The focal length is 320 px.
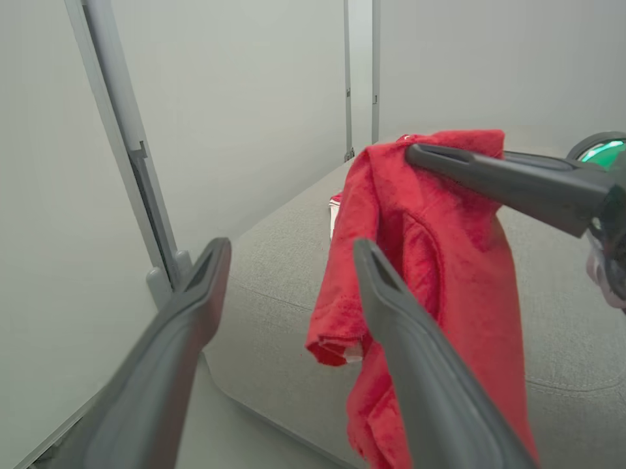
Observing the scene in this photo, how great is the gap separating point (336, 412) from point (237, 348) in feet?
0.535

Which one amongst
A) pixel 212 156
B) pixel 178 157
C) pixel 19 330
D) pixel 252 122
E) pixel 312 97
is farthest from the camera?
pixel 312 97

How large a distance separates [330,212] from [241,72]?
20.93 inches

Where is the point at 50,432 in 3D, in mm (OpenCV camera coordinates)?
(-469, 357, 540)

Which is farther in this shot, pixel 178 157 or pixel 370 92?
pixel 370 92

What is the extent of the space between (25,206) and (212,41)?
541 millimetres

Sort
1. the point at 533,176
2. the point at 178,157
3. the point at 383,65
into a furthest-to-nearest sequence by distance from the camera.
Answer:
1. the point at 383,65
2. the point at 178,157
3. the point at 533,176

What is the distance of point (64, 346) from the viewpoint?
1.786 feet

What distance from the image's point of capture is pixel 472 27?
1.123 meters

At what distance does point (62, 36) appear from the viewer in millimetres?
461

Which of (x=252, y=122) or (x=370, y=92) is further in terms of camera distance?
(x=370, y=92)

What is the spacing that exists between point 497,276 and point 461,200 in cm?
4.0

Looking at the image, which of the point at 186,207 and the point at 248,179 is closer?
the point at 186,207

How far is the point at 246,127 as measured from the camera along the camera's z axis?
89.3 centimetres

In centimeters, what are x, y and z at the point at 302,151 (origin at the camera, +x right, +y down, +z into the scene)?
(-3.8, -31.8, 120.8)

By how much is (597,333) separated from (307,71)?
111.7 centimetres

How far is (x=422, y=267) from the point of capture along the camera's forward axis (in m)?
0.147

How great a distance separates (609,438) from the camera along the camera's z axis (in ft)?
0.882

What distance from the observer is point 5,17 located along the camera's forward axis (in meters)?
0.393

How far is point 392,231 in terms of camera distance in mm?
162

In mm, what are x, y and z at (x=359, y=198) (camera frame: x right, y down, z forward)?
(24, -19, 167)

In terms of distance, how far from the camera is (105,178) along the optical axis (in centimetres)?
56.4

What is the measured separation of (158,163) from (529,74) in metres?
1.226
